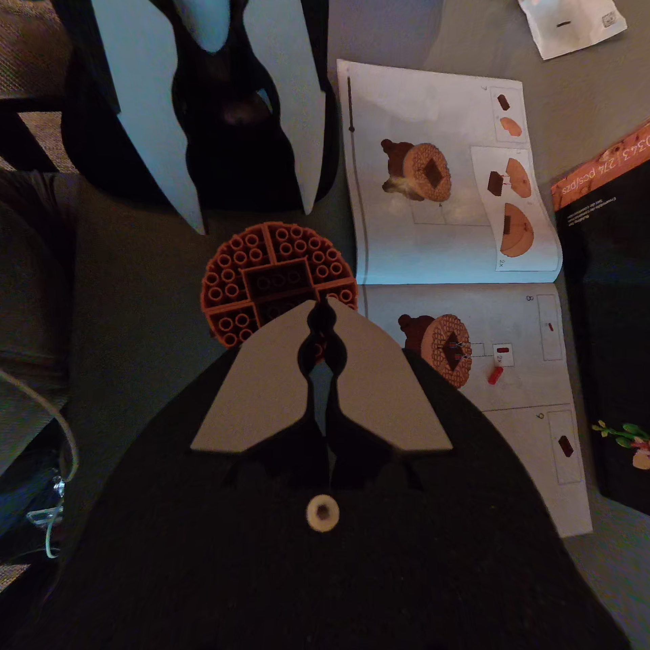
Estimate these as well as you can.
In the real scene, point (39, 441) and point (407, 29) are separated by 18in, point to point.
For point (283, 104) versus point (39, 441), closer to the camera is point (283, 104).
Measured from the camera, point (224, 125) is 8in away.
